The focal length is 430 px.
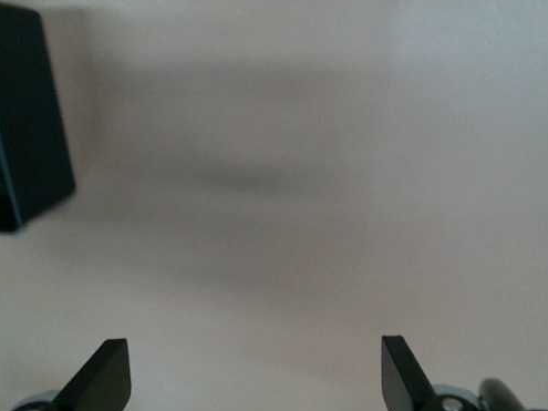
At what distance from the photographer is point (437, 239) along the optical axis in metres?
0.447

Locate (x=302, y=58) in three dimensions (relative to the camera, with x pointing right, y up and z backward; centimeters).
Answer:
(2.9, 14.7, -42.1)

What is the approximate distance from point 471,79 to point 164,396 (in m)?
0.574

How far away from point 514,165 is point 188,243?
0.368 meters

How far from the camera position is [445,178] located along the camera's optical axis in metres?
0.424

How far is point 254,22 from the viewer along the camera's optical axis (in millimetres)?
421

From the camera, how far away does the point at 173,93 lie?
0.469 meters

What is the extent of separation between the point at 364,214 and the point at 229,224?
6.19 inches

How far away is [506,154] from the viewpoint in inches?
15.78

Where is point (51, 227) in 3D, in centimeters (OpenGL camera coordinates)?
(-29.9, -2.9, -58.0)

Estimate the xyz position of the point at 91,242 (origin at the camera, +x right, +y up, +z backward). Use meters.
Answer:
(-0.241, -0.048, -0.571)

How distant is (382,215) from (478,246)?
10.2 cm

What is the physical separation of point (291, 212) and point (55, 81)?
31.4 centimetres

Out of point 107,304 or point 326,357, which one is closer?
point 326,357

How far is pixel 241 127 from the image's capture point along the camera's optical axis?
0.462m

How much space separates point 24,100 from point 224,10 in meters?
0.223

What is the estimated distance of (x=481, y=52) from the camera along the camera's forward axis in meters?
0.377

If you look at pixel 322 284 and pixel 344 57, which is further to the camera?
pixel 322 284

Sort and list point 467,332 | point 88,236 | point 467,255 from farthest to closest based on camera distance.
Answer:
1. point 88,236
2. point 467,332
3. point 467,255

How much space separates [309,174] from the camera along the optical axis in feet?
1.510

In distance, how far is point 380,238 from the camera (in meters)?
0.464

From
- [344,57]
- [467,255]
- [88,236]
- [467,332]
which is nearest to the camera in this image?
[344,57]

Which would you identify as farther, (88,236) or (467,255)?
(88,236)
